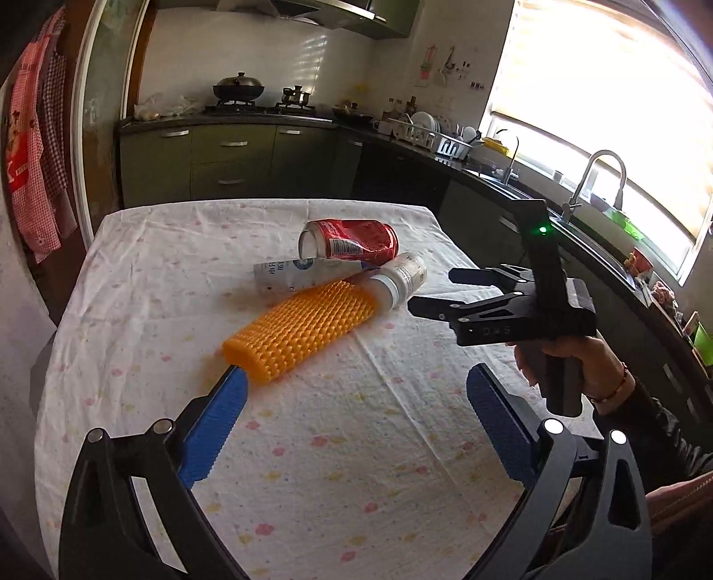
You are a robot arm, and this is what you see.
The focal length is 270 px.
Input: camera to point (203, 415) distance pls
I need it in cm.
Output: 7.4 cm
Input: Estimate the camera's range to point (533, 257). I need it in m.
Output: 0.170 m
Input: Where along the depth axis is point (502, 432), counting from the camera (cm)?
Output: 7.4 cm
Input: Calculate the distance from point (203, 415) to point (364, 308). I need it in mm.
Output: 201 mm
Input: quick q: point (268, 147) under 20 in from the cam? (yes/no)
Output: no
